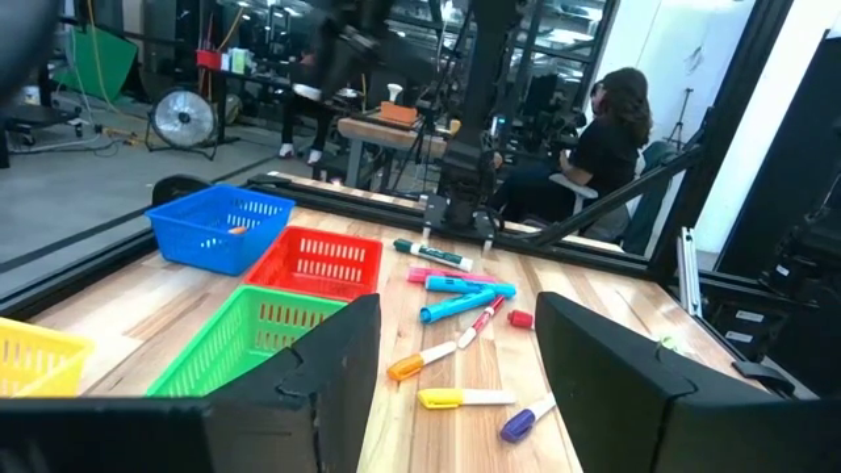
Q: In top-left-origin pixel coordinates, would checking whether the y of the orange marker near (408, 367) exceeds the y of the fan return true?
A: Yes
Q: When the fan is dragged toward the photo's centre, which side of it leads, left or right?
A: Right
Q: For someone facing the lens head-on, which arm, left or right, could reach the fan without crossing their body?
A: Right
